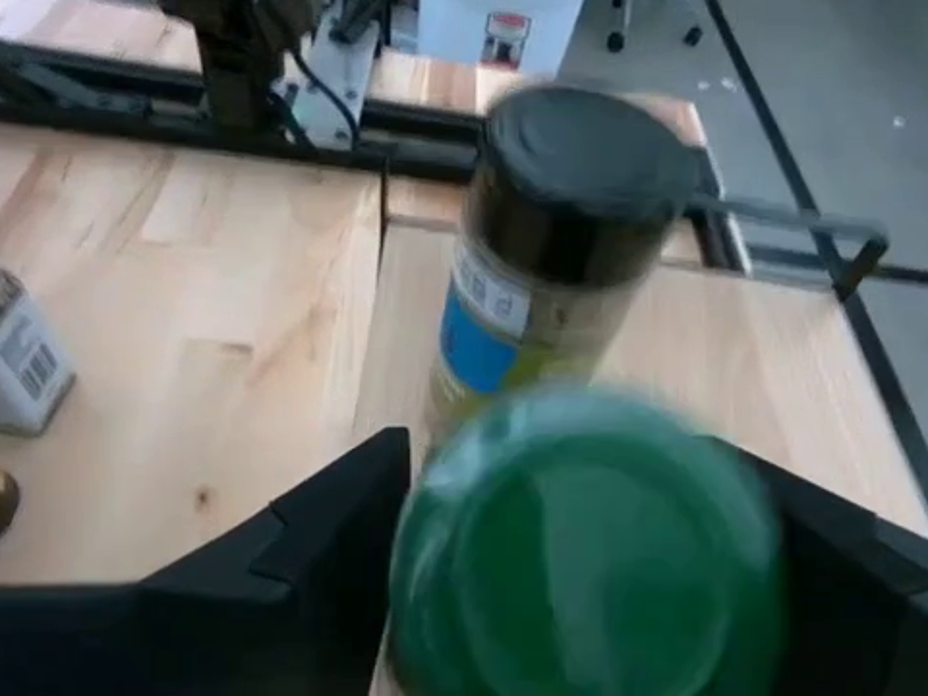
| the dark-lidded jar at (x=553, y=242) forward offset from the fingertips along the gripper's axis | 2.4 cm. |
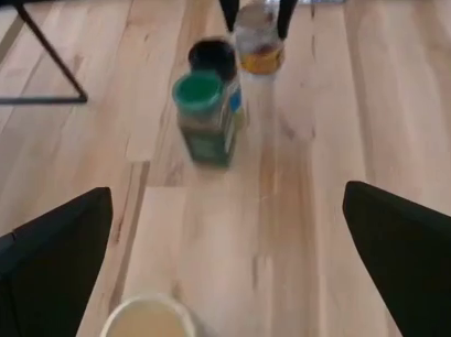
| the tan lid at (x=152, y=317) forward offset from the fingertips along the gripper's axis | 6.6 cm. |
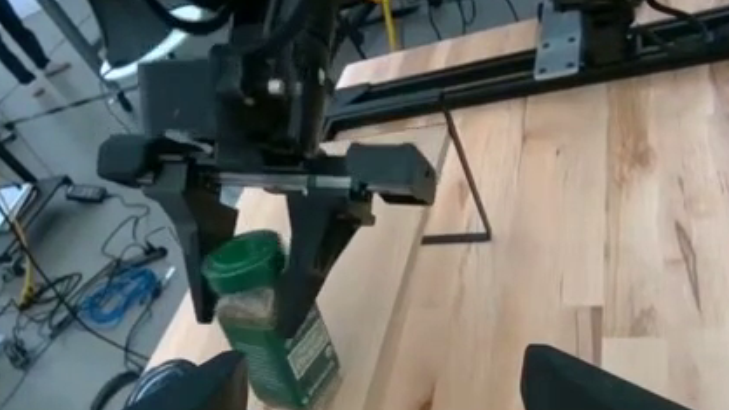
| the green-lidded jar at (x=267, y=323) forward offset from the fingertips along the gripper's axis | 17.4 cm. |
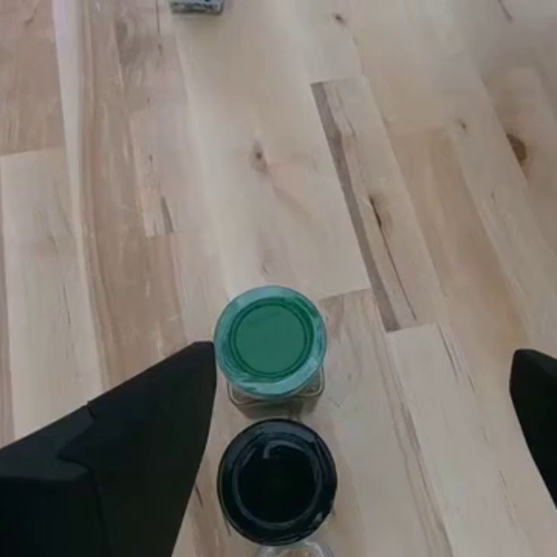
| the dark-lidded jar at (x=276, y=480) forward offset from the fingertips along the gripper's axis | 5.0 cm. |
